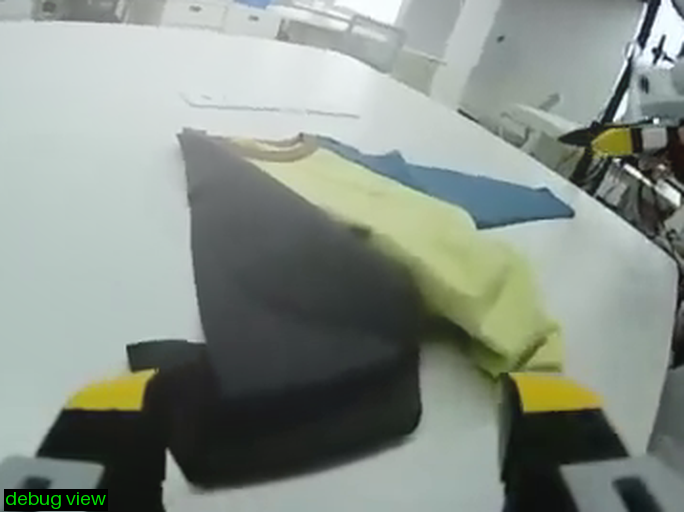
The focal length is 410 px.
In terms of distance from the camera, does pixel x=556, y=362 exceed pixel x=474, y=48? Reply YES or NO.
NO

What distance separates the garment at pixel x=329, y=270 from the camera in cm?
23.1 cm

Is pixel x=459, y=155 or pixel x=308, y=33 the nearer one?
pixel x=459, y=155

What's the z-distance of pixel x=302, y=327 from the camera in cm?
20.9 cm

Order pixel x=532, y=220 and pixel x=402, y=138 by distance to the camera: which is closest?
pixel x=532, y=220

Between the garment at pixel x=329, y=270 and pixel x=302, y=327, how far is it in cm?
3.9 cm

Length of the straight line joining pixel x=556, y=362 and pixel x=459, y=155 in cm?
48.1 cm

